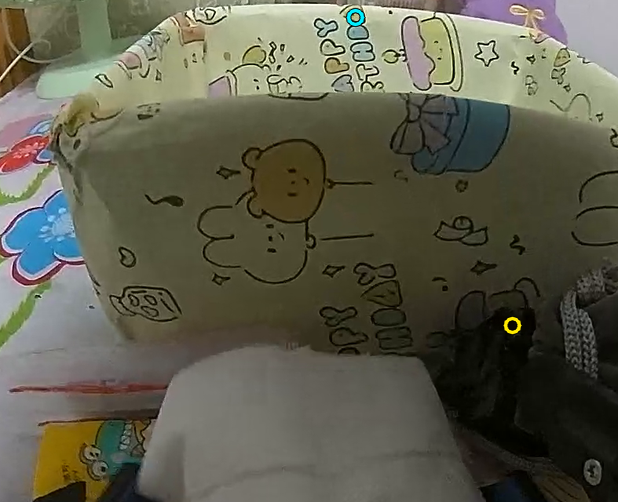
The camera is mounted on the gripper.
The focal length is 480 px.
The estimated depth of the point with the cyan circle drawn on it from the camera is 9.0 in.
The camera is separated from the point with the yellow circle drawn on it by 5.4 in.
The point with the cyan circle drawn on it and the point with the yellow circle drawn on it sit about 6.8 in from each other.
